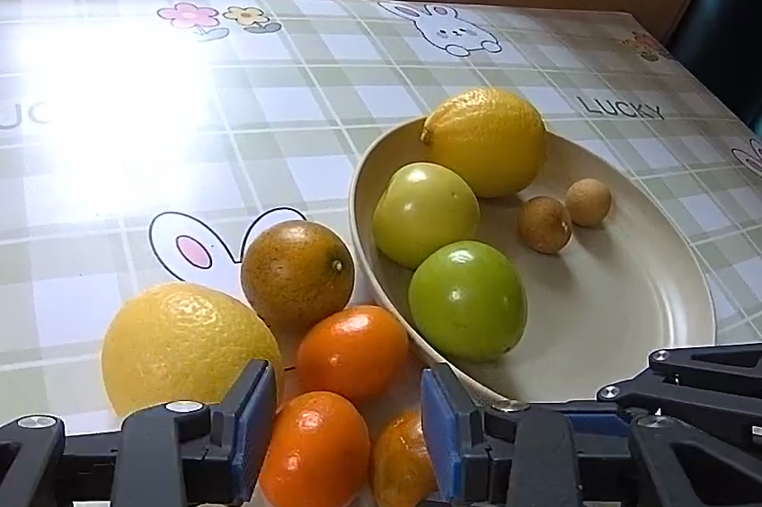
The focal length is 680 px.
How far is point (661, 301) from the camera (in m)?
0.320
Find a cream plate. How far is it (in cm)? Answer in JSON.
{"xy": [625, 291], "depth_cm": 32.4}
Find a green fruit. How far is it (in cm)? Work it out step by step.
Position in the image: (465, 294)
Edge pixels: (448, 246), (487, 360)
Span in the image = sqrt((487 - 448)^2 + (360 - 246)^2) = 120 px
Real span ≈ 4.6 cm
Depth = focal length * real span / span in the image = 680 * 4.6 / 120 = 26.1 cm
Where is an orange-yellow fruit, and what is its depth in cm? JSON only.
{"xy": [315, 465], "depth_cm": 19.1}
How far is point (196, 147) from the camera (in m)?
0.323
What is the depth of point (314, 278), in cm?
23.7
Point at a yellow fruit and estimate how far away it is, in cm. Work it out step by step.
Position in the image: (491, 136)
Edge pixels: (443, 102), (537, 175)
Span in the image = sqrt((537 - 443)^2 + (175 - 102)^2) = 119 px
Real span ≈ 5.8 cm
Depth = focal length * real span / span in the image = 680 * 5.8 / 119 = 33.1 cm
